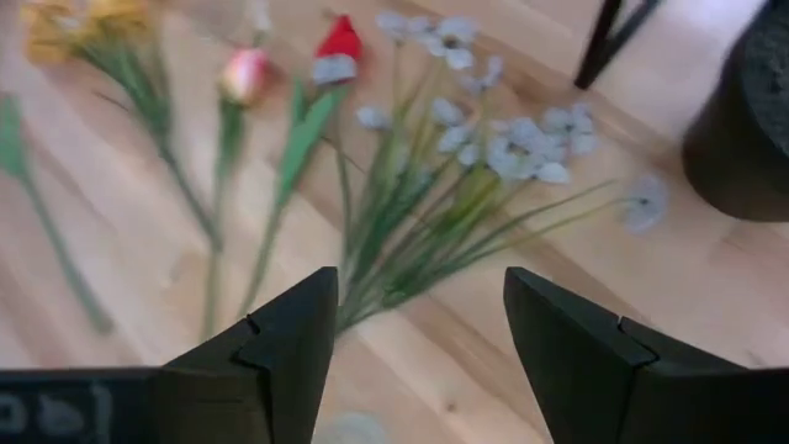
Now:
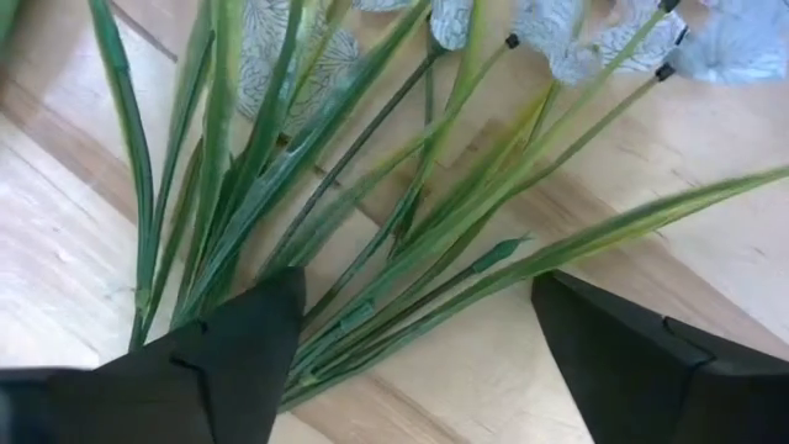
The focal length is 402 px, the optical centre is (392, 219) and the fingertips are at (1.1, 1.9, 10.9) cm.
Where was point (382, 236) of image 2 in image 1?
[432, 233]
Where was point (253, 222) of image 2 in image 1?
[390, 230]
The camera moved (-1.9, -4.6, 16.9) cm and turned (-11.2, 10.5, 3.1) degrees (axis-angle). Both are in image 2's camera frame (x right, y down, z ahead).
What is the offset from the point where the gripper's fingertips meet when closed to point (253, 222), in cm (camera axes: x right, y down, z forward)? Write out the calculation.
Match in image 1: (390, 230)
Lens distortion: small
With the camera's turn undone = (390, 230) rotated by (11.2, -10.5, -3.1) degrees = (313, 152)
Parallax in y = 152 - 222 = -70 px
Pixels from centre = 152 - 219 = -67 px
Depth = (focal length × move down - pixels from centre × move ahead) / parallax = (402 × (-4.6) - (-67) × 16.9) / (-70) = (-1849.2 - (-1132.3)) / (-70) = -716.9 / (-70) = 10.2 cm
Right of the camera = (x - centre x) × depth / focal length = (253 - 392) × 10.2 / 402 = -3.5 cm
Down from the camera = (y - centre y) × depth / focal length = (222 - 219) × 10.2 / 402 = 0.1 cm
Offset = (right, down, depth) - fingertips = (-3.5, 0.1, 10.2) - (1.1, 1.9, 10.9) = (-4.6, -1.8, -0.7) cm
Between the fingers? no
